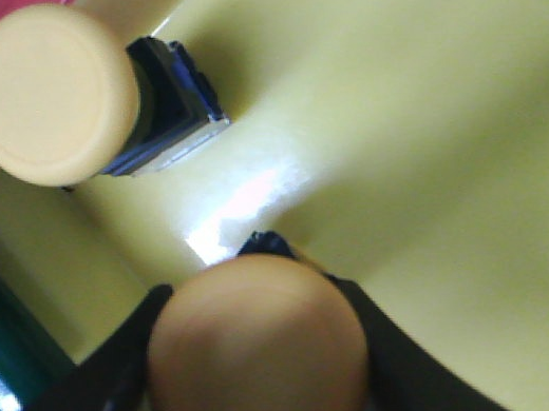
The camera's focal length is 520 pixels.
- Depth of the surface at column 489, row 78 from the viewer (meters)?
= 0.166
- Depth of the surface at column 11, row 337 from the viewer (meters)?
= 0.132
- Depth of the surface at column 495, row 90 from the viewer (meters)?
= 0.166
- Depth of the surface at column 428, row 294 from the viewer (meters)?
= 0.178
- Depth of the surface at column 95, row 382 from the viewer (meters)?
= 0.077
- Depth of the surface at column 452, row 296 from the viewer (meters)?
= 0.177
